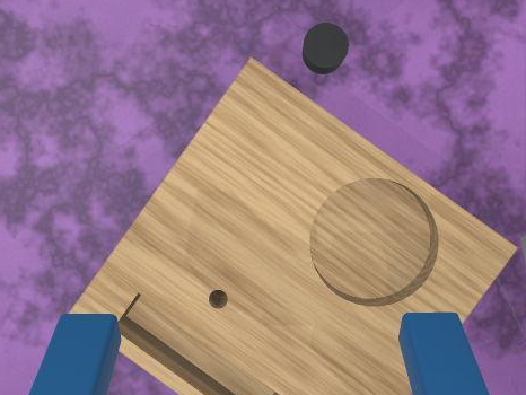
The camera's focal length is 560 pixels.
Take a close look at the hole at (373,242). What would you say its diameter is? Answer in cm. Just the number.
4.5

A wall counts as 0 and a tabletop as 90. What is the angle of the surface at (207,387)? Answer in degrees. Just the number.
0

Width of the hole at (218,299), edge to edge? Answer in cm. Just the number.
0.7

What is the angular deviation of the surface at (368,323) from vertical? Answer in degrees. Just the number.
90

